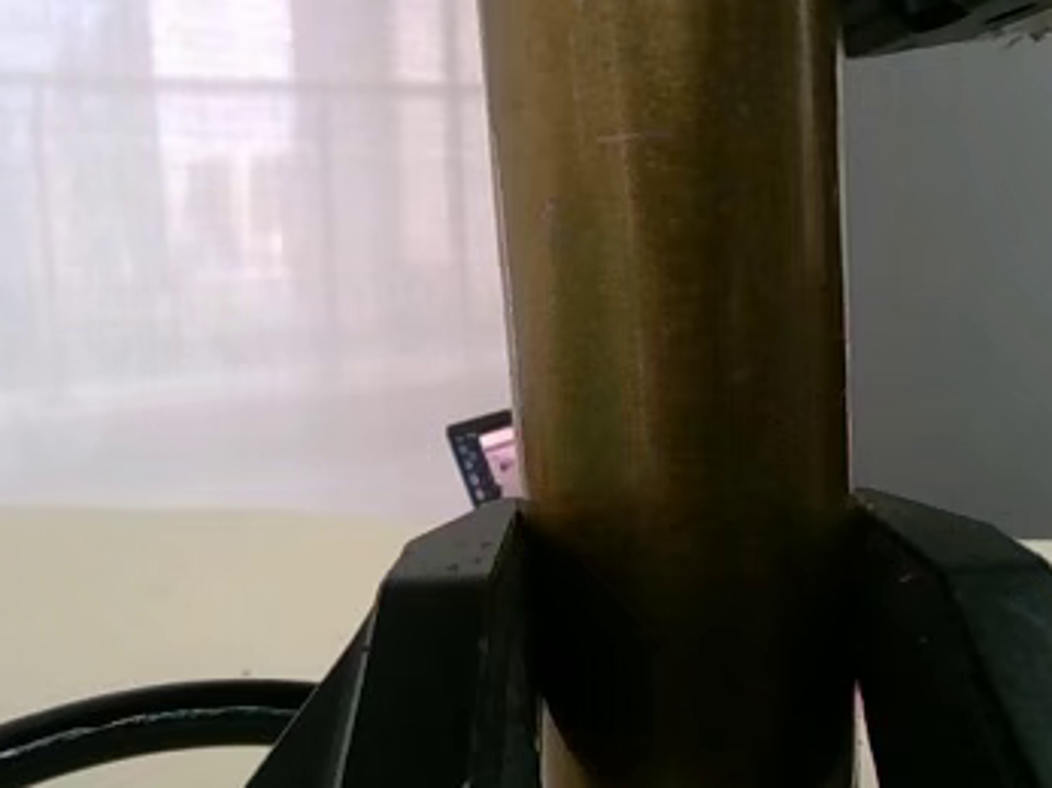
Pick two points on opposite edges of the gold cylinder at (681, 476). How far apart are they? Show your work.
Physical size ≈ 2.4 cm
Endpoints: (529, 481), (845, 471)
Size in pixels = √((845 − 529)² + (481 − 471)²) = 316 px
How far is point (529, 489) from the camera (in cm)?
9.5
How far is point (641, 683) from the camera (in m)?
0.088
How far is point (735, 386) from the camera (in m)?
0.085
